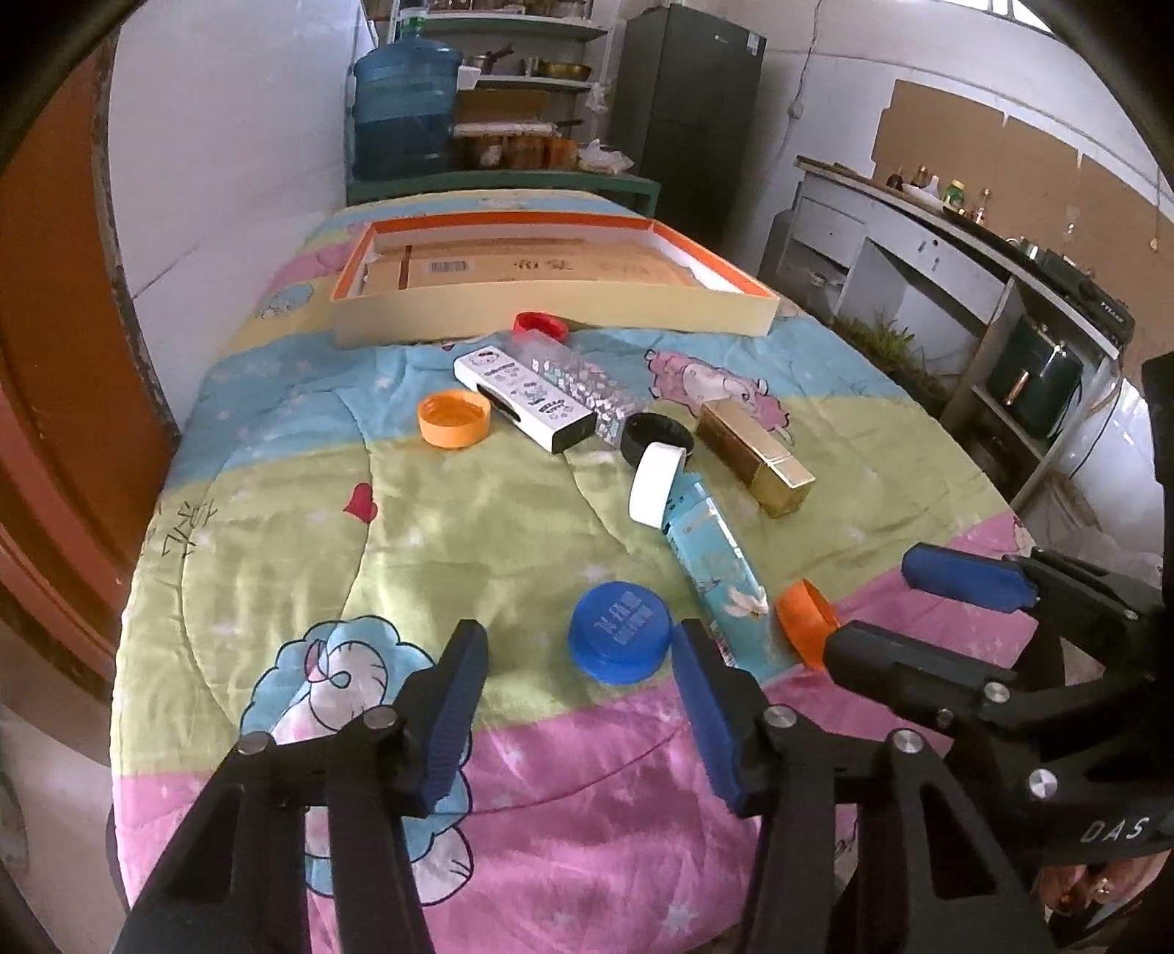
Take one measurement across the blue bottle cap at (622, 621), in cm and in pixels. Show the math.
True size ~ 2.9 cm
Endpoints: (607, 683), (632, 584)
Size in pixels = sqrt((632 - 607)**2 + (683 - 584)**2) = 102 px
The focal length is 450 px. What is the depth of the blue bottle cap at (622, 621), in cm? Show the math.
Distance = focal length * true size / size in pixels = 450 * 2.9 / 102 = 12.8 cm
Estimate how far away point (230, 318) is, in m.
0.233
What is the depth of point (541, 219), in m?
0.386
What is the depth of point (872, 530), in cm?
17.6
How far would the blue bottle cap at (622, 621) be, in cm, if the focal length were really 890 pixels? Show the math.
Distance = focal length * true size / size in pixels = 890 * 2.9 / 102 = 25.3 cm
